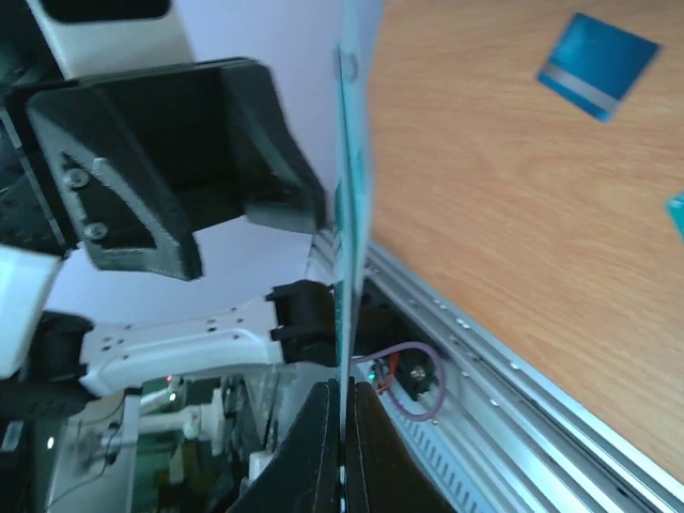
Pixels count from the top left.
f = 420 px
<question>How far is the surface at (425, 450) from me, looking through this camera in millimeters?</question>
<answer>443 mm</answer>
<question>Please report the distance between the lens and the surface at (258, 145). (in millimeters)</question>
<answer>154 mm</answer>
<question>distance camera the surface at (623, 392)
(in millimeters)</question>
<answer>269 mm</answer>
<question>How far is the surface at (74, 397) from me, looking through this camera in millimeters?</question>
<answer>397 mm</answer>
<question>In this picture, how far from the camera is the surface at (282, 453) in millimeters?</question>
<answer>62 mm</answer>
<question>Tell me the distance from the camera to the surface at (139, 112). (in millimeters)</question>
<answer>157 mm</answer>
